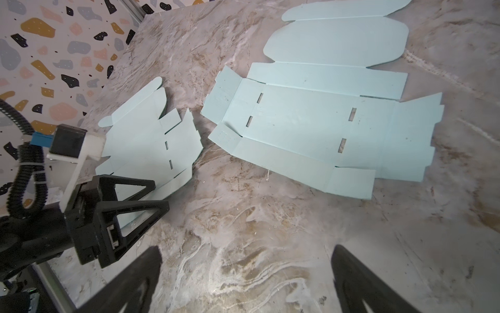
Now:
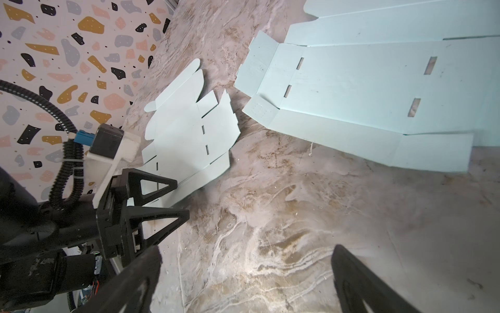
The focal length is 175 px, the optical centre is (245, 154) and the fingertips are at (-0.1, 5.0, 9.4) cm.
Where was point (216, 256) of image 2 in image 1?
[180, 279]
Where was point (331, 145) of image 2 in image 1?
[282, 172]
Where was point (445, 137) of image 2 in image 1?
[359, 170]
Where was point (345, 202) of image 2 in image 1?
[294, 221]
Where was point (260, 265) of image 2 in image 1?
[222, 283]
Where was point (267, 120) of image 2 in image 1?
[231, 147]
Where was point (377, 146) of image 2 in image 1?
[317, 175]
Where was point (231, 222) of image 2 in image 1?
[195, 244]
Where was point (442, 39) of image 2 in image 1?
[359, 95]
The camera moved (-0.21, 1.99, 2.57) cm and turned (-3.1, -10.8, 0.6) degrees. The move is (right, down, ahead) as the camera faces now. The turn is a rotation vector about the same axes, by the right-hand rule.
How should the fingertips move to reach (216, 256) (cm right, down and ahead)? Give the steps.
Match in image 1: (180, 279)
Lens distortion: small
Without the rotation = (180, 279) rotated by (3.1, 10.8, -0.6) degrees = (218, 260)
Parallax in y = 260 - 256 = 4 px, too small to triangulate
Depth ≈ 24.7 cm
Right of the camera ≈ -4.1 cm
Down from the camera ≈ 13.4 cm
Offset = (right, down, depth) - fingertips = (-4.1, 13.4, 24.7) - (-0.1, 5.0, 9.4) = (-4.0, 8.4, 15.3) cm
Between the fingers? no
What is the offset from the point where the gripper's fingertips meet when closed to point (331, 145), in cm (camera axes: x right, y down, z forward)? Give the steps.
Match in image 1: (282, 172)
Lens distortion: small, but non-square pixels can throw off triangulation
Depth ≈ 19.6 cm
Right of the camera = (x - centre x) · depth / focal length = (331 - 245) · 19.6 / 175 = 9.6 cm
Down from the camera = (y - centre y) · depth / focal length = (145 - 154) · 19.6 / 175 = -1.0 cm
Offset = (right, down, depth) - fingertips = (9.6, -1.0, 19.6) - (-0.1, 5.0, 9.4) = (9.7, -6.0, 10.2) cm
Between the fingers? no
